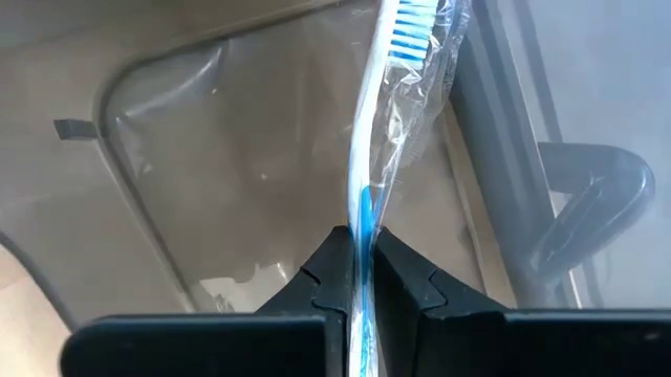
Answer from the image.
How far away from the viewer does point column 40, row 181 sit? Roughly 10.0 centimetres
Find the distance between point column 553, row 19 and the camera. Roughly 16.8 centimetres
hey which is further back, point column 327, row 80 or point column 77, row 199 Point column 327, row 80
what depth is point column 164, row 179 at Roughly 11.1 centimetres
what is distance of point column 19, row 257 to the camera Roughly 10.0 centimetres
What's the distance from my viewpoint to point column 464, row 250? Roughly 15.8 centimetres
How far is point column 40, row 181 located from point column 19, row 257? Roughly 2.3 centimetres
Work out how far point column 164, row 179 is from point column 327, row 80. Roughly 6.6 centimetres
